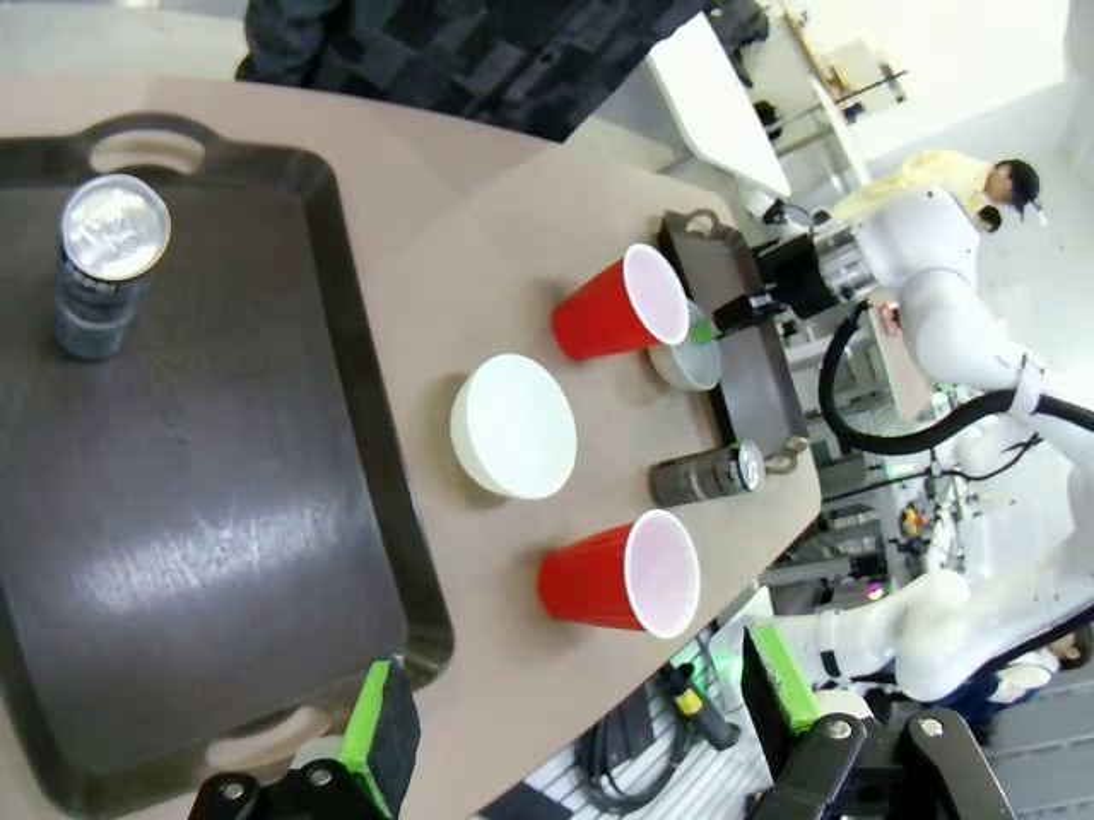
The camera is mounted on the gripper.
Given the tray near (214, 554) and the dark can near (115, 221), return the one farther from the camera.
I'd go with the tray.
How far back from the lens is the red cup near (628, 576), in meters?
Approximately 0.423 m.
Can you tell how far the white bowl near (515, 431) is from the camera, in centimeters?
The depth is 45.9 cm.
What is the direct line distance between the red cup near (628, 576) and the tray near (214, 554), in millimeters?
Looks like 272 mm.
